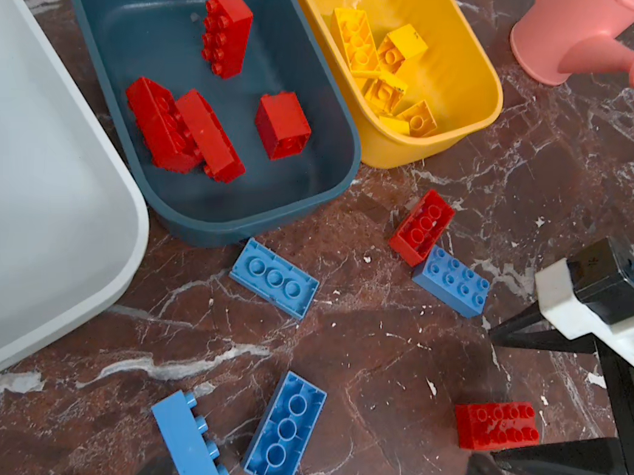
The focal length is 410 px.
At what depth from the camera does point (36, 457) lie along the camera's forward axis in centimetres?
24.0

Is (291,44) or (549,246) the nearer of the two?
(291,44)

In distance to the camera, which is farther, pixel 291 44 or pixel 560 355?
pixel 560 355

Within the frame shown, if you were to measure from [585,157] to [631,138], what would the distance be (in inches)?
4.35

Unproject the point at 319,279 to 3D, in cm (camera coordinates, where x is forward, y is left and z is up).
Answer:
(33.8, -0.2, -3.3)

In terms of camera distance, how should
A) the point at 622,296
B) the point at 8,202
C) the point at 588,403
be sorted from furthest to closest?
the point at 588,403, the point at 8,202, the point at 622,296

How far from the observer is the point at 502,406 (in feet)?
1.092

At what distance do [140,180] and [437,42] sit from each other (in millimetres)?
341

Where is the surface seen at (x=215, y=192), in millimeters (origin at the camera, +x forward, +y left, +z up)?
(331, 82, 33)

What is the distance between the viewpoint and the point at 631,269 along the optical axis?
20.3 cm

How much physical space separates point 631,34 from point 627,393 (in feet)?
2.140

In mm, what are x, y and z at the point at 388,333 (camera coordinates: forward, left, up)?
(341, -59, -76)

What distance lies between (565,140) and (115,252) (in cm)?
51.6

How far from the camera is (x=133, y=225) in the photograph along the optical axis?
0.248 meters

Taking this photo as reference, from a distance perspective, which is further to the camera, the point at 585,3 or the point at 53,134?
the point at 585,3

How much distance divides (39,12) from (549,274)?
0.422 metres

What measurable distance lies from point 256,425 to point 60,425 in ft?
0.399

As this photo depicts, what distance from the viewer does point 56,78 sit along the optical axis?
0.855 ft

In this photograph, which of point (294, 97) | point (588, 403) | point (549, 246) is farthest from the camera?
point (549, 246)

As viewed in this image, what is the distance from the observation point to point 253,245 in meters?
0.318

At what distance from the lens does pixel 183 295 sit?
0.299m

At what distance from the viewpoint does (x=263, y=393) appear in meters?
0.293

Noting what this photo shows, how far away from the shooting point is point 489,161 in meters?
0.451
